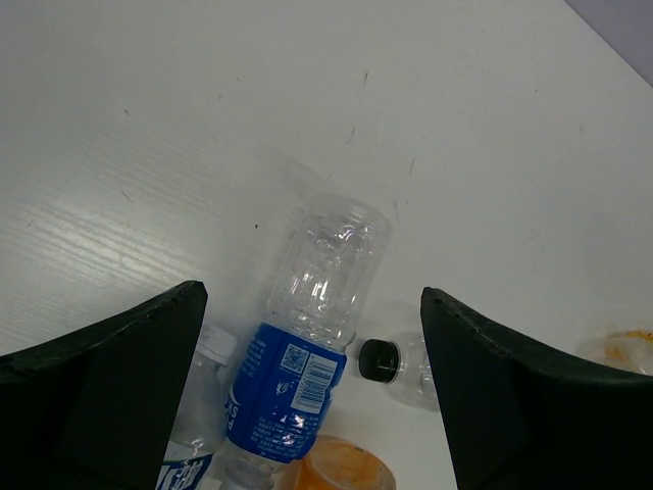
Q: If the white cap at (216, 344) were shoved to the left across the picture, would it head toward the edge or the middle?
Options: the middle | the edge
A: the edge
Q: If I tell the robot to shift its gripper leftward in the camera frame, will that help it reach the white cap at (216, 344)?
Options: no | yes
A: yes
